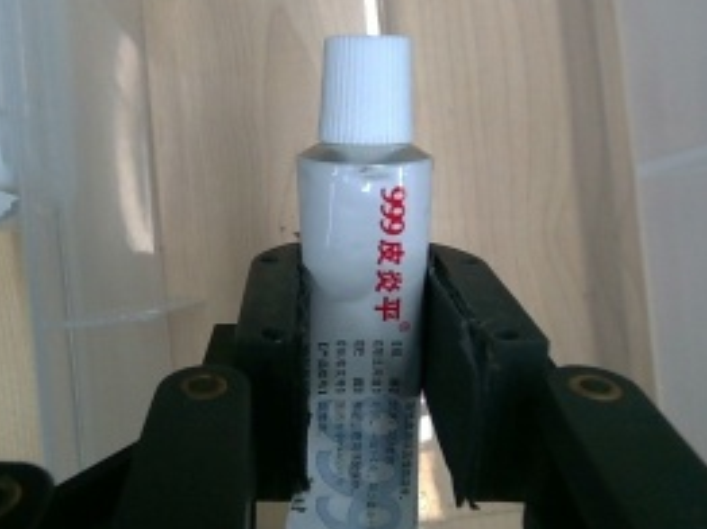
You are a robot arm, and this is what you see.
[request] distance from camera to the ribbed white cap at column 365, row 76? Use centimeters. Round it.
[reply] Approx. 9 centimeters.
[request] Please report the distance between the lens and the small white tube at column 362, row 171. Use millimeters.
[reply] Approx. 87 millimeters.
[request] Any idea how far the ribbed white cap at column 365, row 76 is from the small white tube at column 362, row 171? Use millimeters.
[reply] Approx. 15 millimeters.
